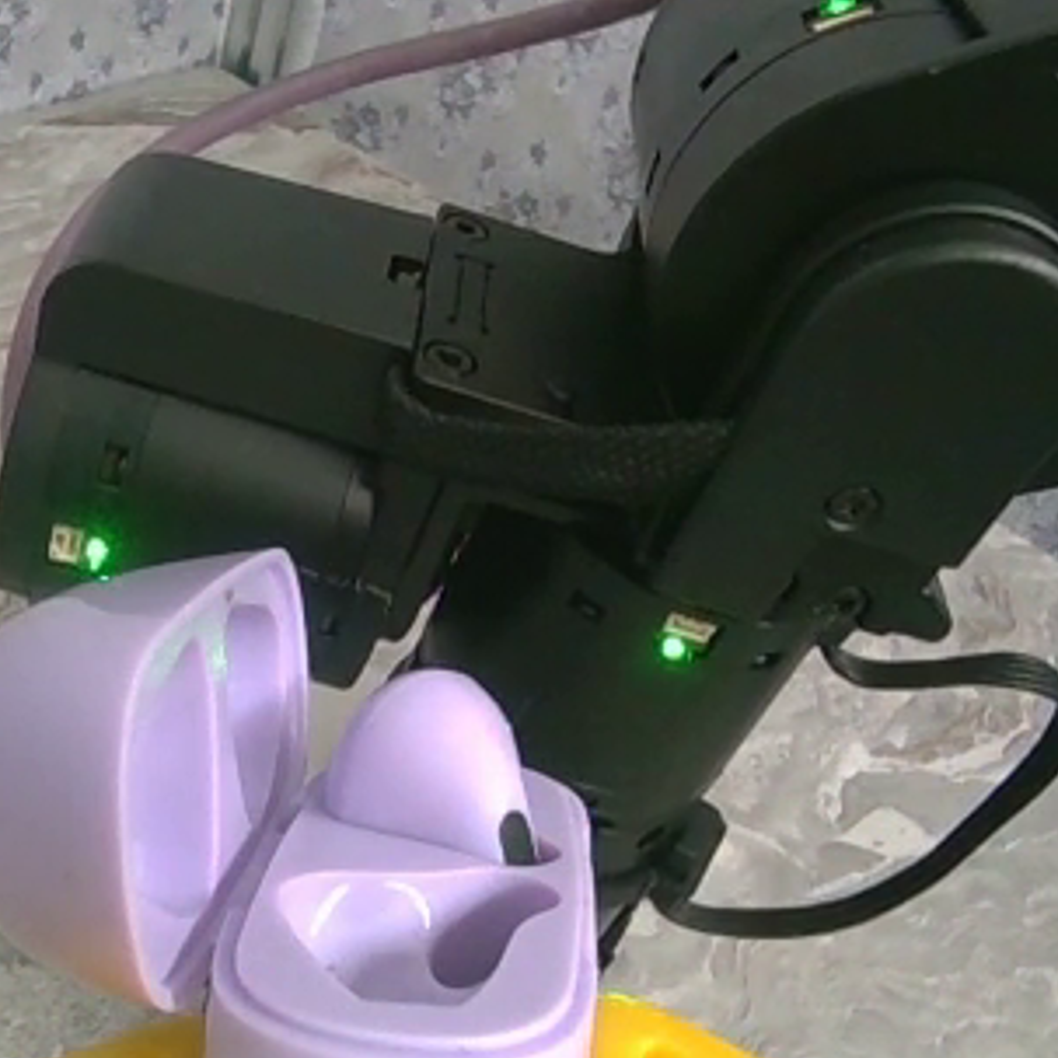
If the image were mistakenly rotated a full 360 degrees, which side of centre would the lilac case located at (116, 752) land on, right or left? left
Is there more horizontal room between the lilac case located at (116, 752) and the right edge of the photo than between it and the left edge? yes
